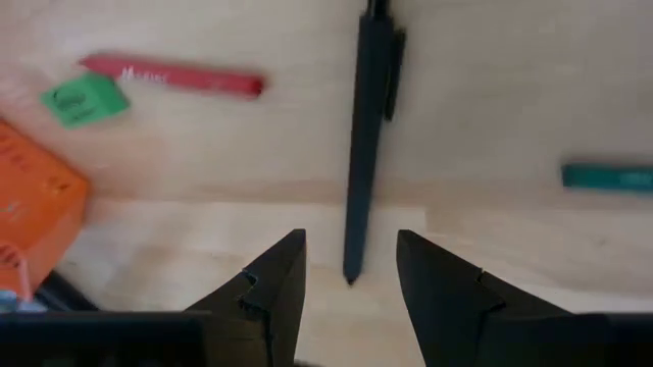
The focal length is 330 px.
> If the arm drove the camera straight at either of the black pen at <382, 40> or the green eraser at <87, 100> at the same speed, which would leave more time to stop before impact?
The green eraser
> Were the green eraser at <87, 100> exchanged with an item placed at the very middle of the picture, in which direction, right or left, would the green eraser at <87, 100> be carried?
Right
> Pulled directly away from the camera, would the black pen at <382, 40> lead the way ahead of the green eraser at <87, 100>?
No
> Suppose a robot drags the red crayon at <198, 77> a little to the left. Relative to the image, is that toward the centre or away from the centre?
Away from the centre
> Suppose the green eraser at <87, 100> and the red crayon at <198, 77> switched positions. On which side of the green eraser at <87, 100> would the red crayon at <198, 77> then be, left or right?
Left
